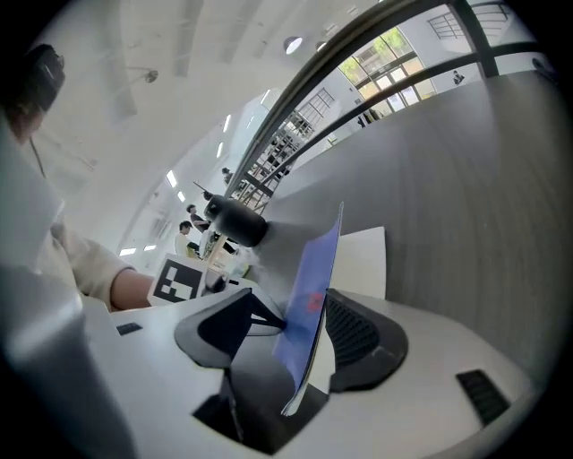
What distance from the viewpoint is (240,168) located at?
3.082 ft

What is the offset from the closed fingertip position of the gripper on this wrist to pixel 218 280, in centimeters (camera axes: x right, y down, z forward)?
(-8.9, 2.2, 6.3)

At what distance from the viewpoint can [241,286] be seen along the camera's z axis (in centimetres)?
20.2

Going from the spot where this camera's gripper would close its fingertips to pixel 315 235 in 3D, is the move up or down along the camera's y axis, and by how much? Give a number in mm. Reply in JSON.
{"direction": "up", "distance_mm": 34}

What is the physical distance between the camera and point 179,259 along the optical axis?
15.0 centimetres

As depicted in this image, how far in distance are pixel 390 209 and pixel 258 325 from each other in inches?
10.05

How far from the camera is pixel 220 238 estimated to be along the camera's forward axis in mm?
1616

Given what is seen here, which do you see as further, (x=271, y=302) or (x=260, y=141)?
(x=260, y=141)

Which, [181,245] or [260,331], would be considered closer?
[260,331]

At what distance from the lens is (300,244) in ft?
0.96

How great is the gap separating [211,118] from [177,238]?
2.30 m

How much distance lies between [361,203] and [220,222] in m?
0.38

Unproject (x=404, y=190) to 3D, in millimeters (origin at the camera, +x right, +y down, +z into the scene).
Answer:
(172, -52, 161)

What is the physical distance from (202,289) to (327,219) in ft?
0.80

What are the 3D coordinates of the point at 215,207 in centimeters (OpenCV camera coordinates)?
(-22.7, -5.8, 39.6)

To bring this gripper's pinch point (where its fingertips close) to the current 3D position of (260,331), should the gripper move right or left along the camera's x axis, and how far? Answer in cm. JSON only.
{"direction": "left", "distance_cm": 3.1}

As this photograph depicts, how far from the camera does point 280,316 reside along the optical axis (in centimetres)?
19.0

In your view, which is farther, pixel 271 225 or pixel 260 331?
pixel 271 225

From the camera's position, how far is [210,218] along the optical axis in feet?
1.34

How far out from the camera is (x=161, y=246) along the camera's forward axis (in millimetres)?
4590

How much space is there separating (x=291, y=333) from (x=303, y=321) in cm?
2.8

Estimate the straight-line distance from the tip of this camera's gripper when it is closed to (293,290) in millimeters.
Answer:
136

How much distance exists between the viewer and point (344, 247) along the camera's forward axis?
0.19 metres

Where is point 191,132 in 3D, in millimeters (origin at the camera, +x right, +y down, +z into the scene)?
(-1718, -1672, 1835)

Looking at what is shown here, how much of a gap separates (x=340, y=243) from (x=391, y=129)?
1.015ft

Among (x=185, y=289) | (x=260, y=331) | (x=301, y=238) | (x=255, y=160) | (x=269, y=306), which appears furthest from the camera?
(x=255, y=160)

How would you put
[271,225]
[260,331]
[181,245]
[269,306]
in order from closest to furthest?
1. [260,331]
2. [269,306]
3. [271,225]
4. [181,245]
